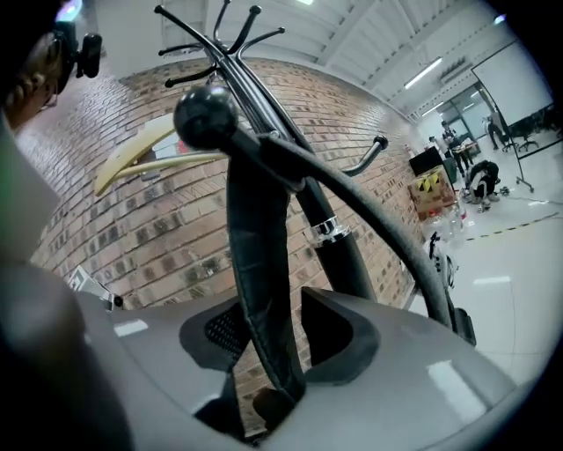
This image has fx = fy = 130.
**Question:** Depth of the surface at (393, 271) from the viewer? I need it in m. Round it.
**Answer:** ~0.67 m.

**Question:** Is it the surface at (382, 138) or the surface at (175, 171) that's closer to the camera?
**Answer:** The surface at (382, 138).

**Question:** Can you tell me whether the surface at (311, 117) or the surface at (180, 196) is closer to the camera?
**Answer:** The surface at (180, 196).

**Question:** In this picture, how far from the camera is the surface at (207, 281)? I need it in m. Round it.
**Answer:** ~0.35 m.

